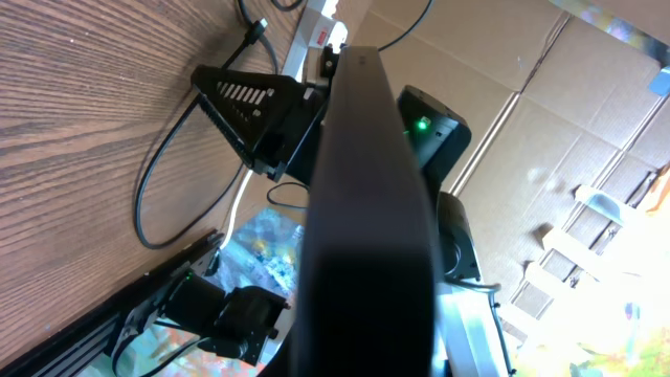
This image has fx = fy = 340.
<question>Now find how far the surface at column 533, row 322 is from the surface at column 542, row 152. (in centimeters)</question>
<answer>About 49.5 centimeters, straight-line.</answer>
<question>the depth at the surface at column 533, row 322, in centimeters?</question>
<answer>Approximately 98.2 centimeters.</answer>
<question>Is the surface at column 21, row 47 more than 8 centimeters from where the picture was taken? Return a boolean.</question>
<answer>True</answer>
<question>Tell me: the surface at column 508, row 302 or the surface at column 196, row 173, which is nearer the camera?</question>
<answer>The surface at column 196, row 173 is closer.</answer>
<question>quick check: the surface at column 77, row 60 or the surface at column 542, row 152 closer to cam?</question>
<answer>The surface at column 77, row 60 is nearer the lens.</answer>
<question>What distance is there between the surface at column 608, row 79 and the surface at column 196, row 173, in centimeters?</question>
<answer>The distance is about 97.2 centimeters.</answer>
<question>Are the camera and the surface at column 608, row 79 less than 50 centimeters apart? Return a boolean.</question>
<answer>False</answer>
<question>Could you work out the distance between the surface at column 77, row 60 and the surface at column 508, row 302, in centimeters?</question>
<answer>109.5 centimeters</answer>
